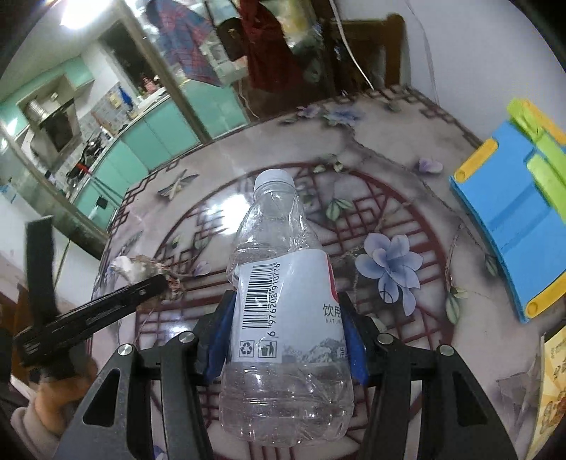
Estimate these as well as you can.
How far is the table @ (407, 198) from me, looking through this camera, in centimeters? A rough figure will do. about 24 cm
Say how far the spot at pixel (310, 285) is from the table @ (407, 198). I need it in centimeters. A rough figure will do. about 22 cm
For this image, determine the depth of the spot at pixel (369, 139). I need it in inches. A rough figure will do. about 13 in
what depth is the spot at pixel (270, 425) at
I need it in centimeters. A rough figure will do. about 6 cm
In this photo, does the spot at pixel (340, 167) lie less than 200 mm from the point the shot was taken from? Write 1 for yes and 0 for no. 0
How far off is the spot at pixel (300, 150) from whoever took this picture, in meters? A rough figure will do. about 0.36 m
